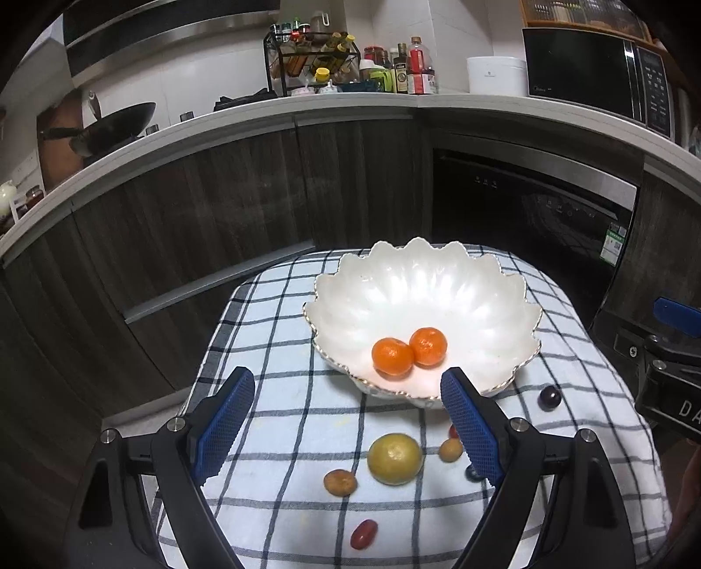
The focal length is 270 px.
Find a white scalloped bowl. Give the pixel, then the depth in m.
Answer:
[482, 280], 0.363 m

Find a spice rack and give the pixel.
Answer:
(308, 60)

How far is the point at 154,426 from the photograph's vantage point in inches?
28.25

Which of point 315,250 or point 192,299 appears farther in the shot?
point 315,250

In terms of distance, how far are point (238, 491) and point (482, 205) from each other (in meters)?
0.777

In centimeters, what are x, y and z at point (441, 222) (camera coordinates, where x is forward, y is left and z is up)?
(81.2, -30.4, 24.4)

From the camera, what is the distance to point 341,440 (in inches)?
9.48

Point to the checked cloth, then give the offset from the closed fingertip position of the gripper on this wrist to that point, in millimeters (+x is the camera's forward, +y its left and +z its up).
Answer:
[272,372], offset (186, 93, -58)

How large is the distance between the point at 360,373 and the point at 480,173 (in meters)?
0.611

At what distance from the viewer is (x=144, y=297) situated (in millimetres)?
559

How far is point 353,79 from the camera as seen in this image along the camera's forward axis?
2.621 feet

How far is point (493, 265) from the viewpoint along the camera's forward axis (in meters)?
0.352

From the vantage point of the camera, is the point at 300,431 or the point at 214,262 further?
the point at 214,262

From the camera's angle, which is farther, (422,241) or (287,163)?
(287,163)

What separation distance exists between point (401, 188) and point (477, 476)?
779 mm

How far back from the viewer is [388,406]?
0.269 metres

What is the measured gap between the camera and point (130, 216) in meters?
0.450

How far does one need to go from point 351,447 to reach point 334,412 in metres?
0.045

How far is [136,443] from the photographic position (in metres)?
0.057

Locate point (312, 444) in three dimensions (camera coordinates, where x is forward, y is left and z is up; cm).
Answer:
(23.8, 3.5, -14.6)

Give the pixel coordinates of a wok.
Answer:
[114,127]

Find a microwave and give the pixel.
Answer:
(596, 75)

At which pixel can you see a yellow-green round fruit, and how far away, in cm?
[394,458], 18.4 cm
